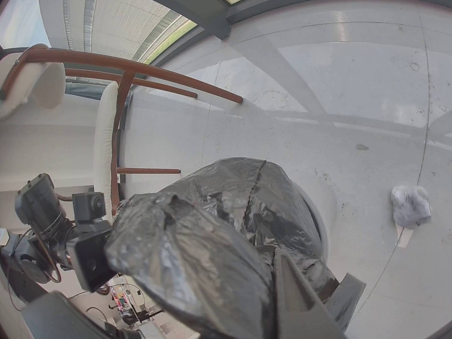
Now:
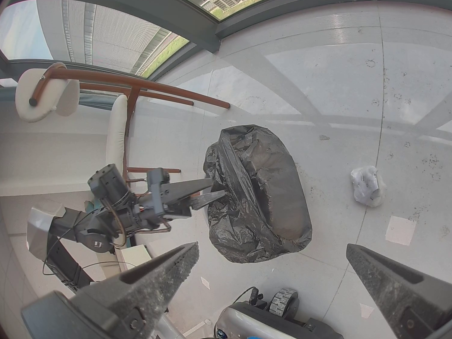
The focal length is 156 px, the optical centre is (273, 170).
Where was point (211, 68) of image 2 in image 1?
[219, 57]
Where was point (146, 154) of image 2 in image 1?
[143, 151]
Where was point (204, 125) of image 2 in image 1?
[209, 121]
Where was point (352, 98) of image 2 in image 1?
[395, 104]
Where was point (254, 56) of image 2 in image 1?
[273, 44]
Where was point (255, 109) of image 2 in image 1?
[274, 106]
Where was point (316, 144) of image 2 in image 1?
[351, 153]
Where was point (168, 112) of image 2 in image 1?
[168, 104]
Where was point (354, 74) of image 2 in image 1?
[397, 76]
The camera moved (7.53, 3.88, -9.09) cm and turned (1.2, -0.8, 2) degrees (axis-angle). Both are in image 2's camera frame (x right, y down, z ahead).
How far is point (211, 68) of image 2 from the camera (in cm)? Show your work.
Same point in image 1: (219, 57)
Lens distortion: too large to triangulate
Depth by eye ≈ 74.6 cm
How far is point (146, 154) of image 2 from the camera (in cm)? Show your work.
Same point in image 1: (143, 151)
Lens distortion: too large to triangulate
Depth by eye ≈ 137.1 cm
